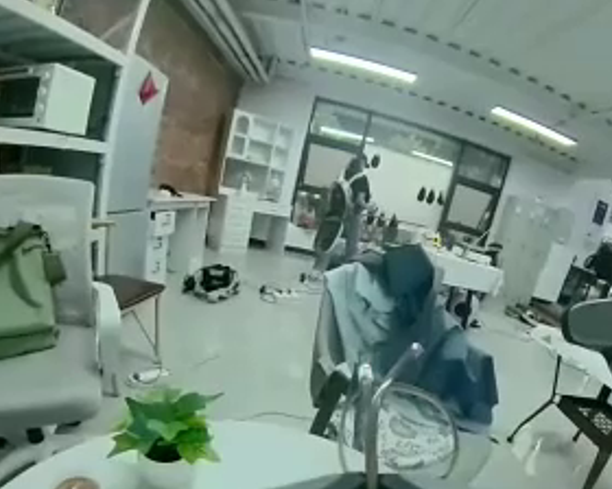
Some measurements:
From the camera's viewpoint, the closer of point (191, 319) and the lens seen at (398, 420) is the lens seen at (398, 420).
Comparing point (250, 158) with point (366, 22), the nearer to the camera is point (366, 22).
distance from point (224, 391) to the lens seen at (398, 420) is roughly 0.98 meters
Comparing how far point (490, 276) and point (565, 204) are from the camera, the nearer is point (490, 276).
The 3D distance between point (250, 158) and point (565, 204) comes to 4.52 meters.
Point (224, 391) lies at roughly 1.44 meters from the camera.
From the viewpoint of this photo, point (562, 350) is 1.06 meters away.
